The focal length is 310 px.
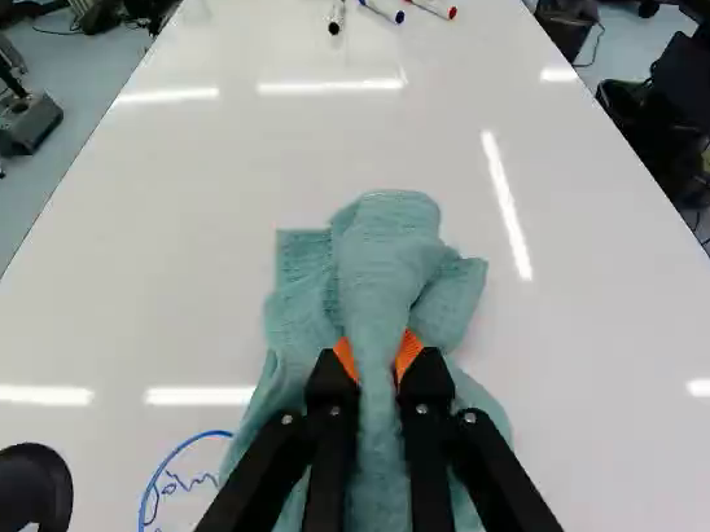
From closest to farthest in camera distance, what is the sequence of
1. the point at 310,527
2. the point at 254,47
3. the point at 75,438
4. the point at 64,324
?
the point at 310,527
the point at 75,438
the point at 64,324
the point at 254,47

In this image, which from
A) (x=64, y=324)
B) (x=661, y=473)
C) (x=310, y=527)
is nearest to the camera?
(x=310, y=527)

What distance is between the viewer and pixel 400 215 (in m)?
0.209

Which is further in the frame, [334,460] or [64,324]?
[64,324]

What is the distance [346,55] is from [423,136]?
0.678 ft

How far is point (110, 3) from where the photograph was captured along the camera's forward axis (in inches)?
106.20

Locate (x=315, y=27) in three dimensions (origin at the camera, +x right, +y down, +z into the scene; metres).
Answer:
(-0.059, -0.368, 0.507)

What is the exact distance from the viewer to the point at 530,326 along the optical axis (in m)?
0.214

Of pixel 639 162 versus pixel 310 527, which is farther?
pixel 639 162

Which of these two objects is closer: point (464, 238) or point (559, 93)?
point (464, 238)

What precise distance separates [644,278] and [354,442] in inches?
10.17

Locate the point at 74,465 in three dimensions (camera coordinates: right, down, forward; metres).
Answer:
(-0.173, 0.123, 0.189)

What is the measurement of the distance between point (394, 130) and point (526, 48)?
264 mm

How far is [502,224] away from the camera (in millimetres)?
268

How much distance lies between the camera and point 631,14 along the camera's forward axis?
2.339m

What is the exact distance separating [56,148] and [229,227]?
2.173 m

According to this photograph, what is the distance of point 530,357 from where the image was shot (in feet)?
0.661

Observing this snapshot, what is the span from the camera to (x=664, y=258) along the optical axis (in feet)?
0.770

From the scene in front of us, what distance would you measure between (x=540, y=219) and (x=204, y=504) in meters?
0.323

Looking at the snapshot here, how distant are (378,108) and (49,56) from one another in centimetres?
341.5

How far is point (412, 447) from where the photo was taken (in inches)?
4.19

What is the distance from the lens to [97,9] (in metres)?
2.604

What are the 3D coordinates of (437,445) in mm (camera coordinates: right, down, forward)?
(30, 65, 106)
